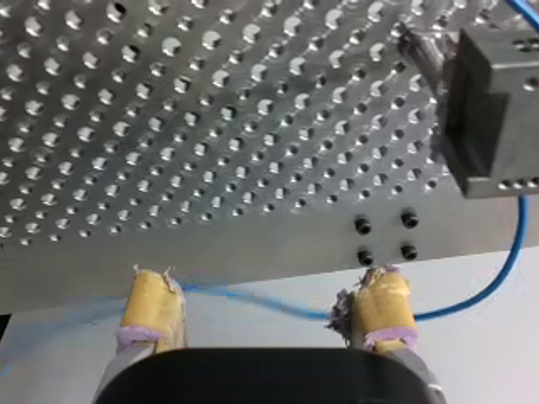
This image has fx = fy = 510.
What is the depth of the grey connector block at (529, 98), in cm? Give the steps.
Real span ≈ 4.3 cm
Endpoints: (528, 31), (532, 192)
Span in pixels = √((532 − 528)² + (192 − 31)²) = 161 px
Distance = focal length × real span / span in pixels = 510 × 4.3 / 161 = 13.6 cm
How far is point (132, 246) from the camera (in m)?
0.34
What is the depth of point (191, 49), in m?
0.25
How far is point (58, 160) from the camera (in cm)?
29.0
